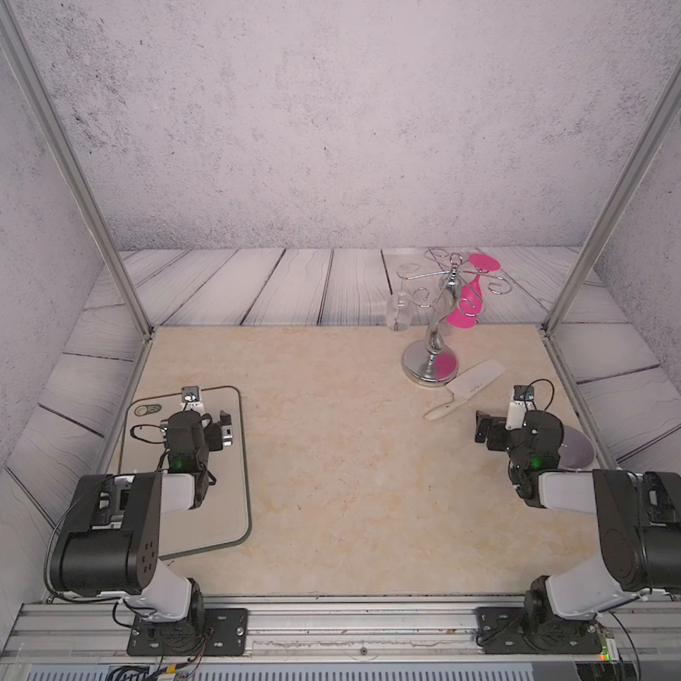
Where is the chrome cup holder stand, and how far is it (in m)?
(431, 363), 1.131 m
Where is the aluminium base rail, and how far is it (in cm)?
(653, 630), 75.7 cm
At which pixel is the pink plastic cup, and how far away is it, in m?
(471, 299), 1.026 m
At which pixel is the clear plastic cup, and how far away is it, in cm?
(398, 310), 108.7 cm
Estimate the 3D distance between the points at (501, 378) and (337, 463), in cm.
49.9
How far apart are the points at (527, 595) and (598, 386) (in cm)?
62.7
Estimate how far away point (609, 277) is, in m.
1.03
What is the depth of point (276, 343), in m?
1.21
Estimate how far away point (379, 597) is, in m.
0.81
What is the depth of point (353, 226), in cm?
103.4
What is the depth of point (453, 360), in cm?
115.1
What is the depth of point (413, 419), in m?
1.04
